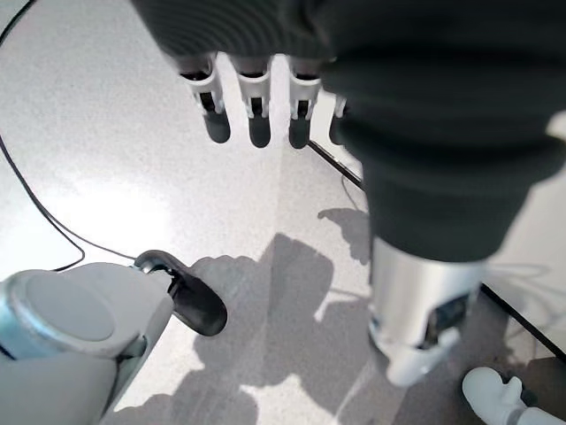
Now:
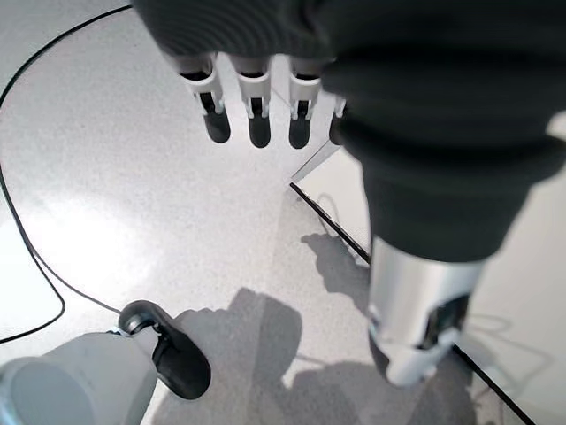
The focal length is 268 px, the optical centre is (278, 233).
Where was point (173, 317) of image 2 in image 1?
[188, 265]
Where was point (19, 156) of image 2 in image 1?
[16, 121]
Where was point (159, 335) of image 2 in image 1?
[172, 277]
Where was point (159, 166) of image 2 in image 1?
[152, 118]
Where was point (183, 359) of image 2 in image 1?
[199, 299]
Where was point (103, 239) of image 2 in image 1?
[108, 196]
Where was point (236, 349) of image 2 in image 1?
[250, 290]
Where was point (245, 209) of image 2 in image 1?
[244, 155]
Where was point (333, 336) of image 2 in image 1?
[344, 272]
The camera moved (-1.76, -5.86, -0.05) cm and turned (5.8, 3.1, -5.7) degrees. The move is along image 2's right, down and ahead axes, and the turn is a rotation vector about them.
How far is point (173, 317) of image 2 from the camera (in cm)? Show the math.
Match in image 1: (188, 265)
Lens distortion: small
Without the rotation = (188, 265) rotated by (-5.8, -3.1, 5.7) degrees = (166, 284)
Disparity in y = 284 - 317 = -33 px
Pixels from centre = 284 - 233 = 51 px
Depth = (focal length × move down - pixels from centre × move ahead) / disparity = (268 × (-5.86) - 51 × (-0.05)) / (-33) = (-1570.48 - (-2.55)) / (-33) = -1567.93 / (-33) = 47.5 cm
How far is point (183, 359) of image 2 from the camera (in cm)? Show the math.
Match in image 1: (199, 299)
Lens distortion: small
Without the rotation = (199, 299) rotated by (-5.8, -3.1, 5.7) degrees = (172, 321)
Disparity in y = 321 - 359 = -38 px
Pixels from centre = 321 - 233 = 88 px
Depth = (focal length × move down - pixels from centre × move ahead) / disparity = (268 × (-5.86) - 88 × (-0.05)) / (-38) = (-1570.48 - (-4.4)) / (-38) = -1566.08 / (-38) = 41.2 cm
